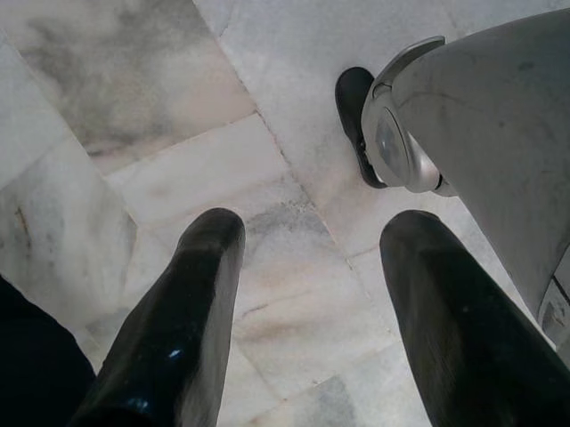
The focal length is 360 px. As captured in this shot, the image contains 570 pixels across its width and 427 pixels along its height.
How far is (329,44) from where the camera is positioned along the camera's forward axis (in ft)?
1.741

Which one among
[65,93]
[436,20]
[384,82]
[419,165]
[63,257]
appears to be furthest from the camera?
[63,257]

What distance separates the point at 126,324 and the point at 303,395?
706mm

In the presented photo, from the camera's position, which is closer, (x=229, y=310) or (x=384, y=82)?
(x=229, y=310)

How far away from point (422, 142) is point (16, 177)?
0.698 meters

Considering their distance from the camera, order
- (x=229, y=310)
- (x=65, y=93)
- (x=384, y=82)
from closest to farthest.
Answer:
(x=229, y=310), (x=384, y=82), (x=65, y=93)

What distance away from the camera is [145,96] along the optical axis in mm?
567

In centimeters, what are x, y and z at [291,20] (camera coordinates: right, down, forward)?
(0.8, -28.6, 52.5)

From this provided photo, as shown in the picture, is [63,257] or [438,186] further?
[63,257]

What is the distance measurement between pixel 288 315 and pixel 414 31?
499mm

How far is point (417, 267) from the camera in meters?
0.080

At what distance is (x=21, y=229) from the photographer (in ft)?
2.131

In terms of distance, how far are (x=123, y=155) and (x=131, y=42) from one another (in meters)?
0.176

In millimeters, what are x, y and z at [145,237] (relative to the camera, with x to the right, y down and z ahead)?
(-248, 40, 630)

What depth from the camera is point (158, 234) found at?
0.626m

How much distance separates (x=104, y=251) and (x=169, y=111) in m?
0.281

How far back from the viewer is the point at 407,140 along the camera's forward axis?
9.54 inches

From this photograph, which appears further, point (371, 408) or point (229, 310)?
point (371, 408)

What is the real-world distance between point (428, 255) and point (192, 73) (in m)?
0.556

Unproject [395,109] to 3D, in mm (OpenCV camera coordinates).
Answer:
(75, -71, 245)

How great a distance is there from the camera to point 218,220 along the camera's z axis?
9.2 cm

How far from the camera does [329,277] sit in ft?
2.032

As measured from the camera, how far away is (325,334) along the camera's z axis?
64.6 cm
